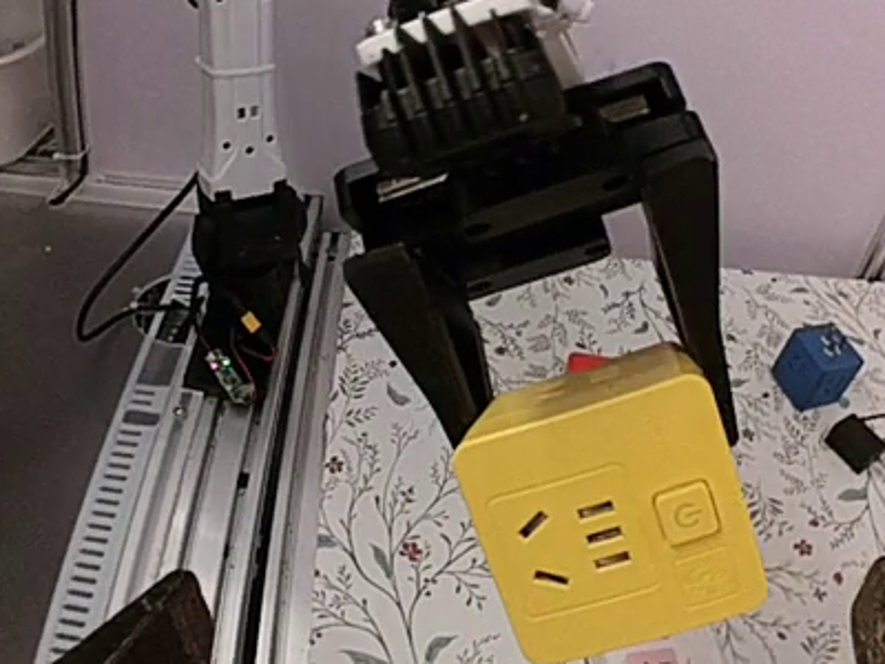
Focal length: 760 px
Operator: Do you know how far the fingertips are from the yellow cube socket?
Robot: approximately 6.3 centimeters
